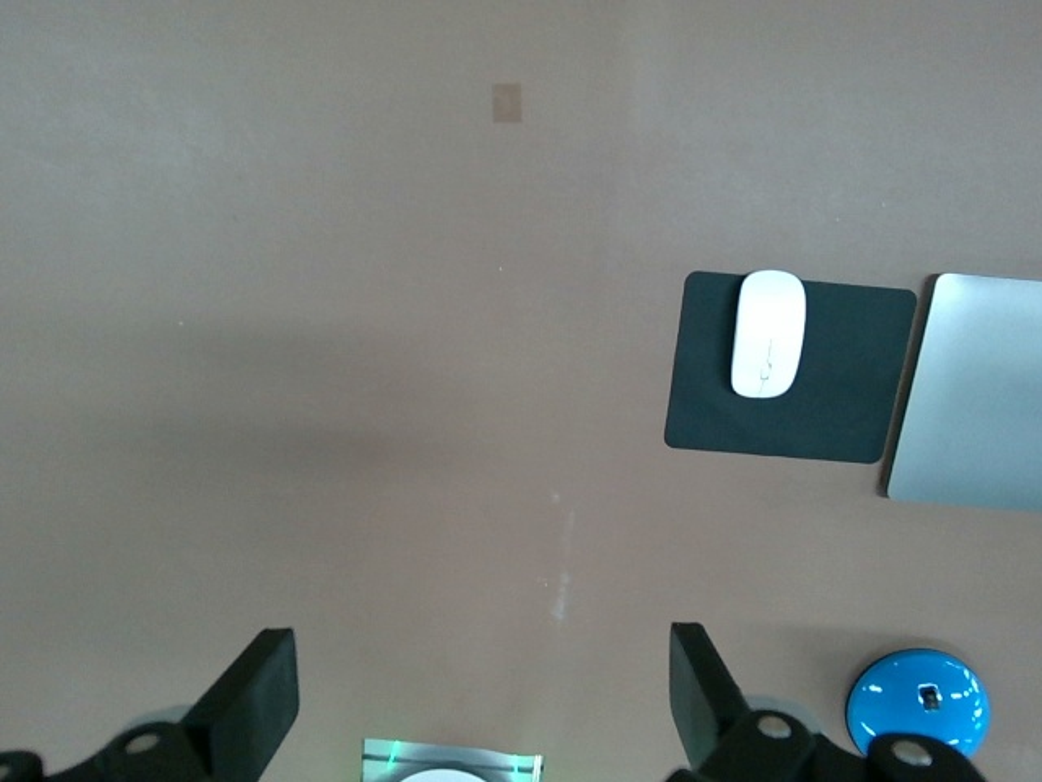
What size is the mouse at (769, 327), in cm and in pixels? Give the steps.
Real span ≈ 11.0 cm
Endpoints: (762, 397), (776, 271)
Span in pixels = √((776 − 762)² + (397 − 271)²) = 127 px
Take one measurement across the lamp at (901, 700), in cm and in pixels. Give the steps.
Real span ≈ 13.6 cm
Endpoints: (849, 698), (989, 704)
Span in pixels = √((989 − 849)² + (704 − 698)²) = 140 px
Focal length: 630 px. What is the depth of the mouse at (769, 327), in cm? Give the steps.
Distance from the camera = focal length × real span ÷ span in pixels = 630 × 11.0 ÷ 127 = 54.6 cm
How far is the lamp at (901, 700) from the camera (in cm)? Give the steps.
Distance from the camera = focal length × real span ÷ span in pixels = 630 × 13.6 ÷ 140 = 61.2 cm
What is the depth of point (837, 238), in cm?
54.4
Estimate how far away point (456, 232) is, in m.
0.55
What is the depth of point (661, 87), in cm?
51.6
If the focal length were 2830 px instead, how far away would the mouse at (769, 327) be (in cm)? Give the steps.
Distance from the camera = focal length × real span ÷ span in pixels = 2830 × 11.0 ÷ 127 = 245.1 cm
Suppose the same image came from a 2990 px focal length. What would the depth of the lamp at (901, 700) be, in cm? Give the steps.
Distance from the camera = focal length × real span ÷ span in pixels = 2990 × 13.6 ÷ 140 = 290.5 cm
